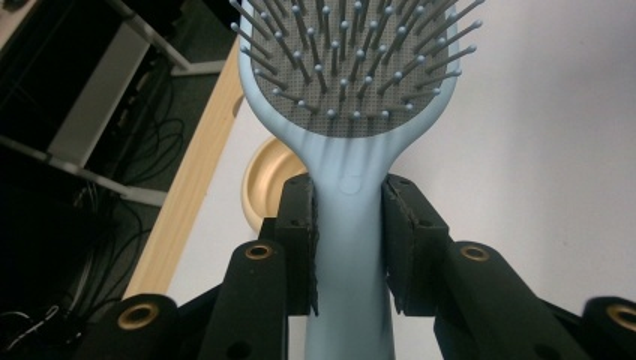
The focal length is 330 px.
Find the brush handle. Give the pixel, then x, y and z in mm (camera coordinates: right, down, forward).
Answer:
(348,248), at (8, 19, 89)

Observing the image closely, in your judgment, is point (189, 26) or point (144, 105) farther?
point (189, 26)

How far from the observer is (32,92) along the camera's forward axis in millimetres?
1369

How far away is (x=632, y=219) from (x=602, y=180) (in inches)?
1.28

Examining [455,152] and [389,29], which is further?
[455,152]

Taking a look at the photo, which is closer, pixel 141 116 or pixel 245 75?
pixel 245 75

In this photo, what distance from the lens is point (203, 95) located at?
1.706 m

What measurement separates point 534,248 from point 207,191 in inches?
13.85

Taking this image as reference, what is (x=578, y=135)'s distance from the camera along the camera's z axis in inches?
10.42

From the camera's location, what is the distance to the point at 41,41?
1284 millimetres

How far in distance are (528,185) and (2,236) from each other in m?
1.542

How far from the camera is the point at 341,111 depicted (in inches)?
3.68

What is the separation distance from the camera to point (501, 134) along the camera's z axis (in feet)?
0.954

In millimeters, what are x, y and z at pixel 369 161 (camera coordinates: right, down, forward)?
(15, -5, 92)

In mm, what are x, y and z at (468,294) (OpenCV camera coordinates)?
(27, 21, 59)

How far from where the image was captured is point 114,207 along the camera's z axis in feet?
5.319

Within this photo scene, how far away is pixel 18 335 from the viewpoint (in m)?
1.110

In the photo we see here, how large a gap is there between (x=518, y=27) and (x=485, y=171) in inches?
6.44
